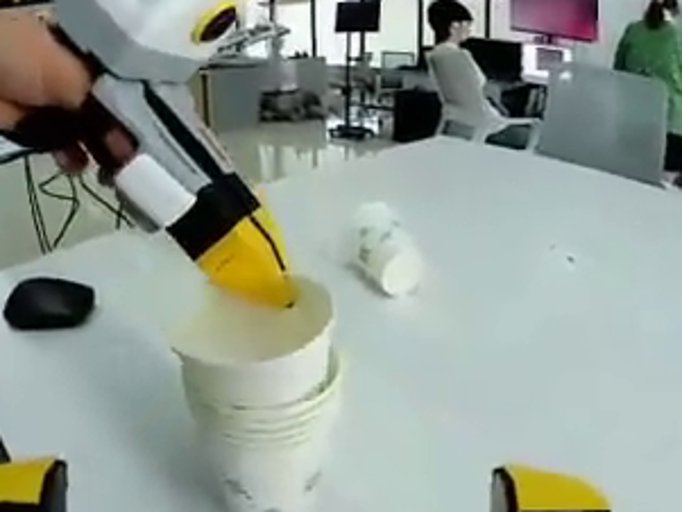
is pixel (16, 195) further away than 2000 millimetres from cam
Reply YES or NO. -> NO
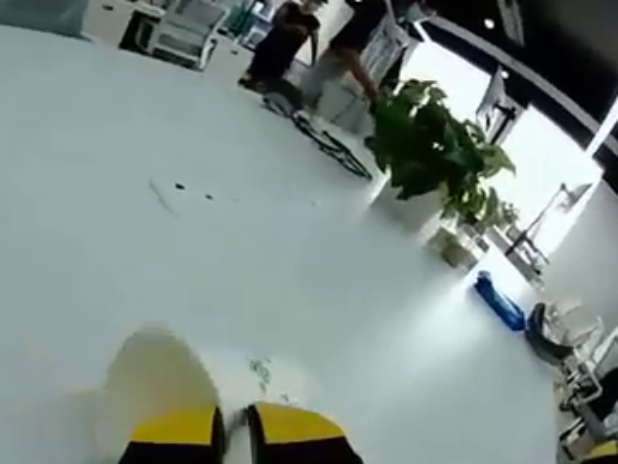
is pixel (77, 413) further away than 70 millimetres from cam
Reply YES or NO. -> YES
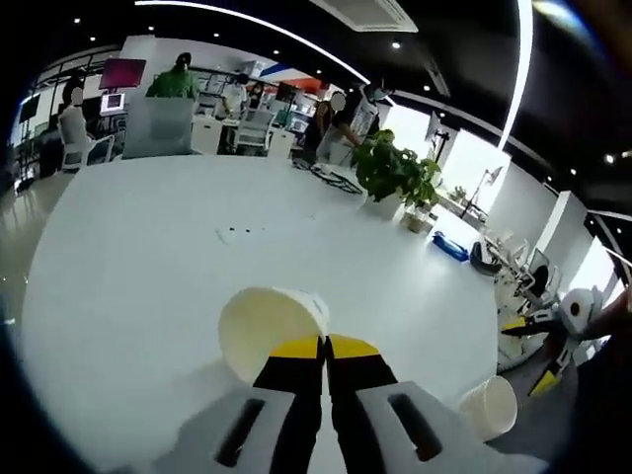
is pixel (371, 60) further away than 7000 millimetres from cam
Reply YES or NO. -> NO
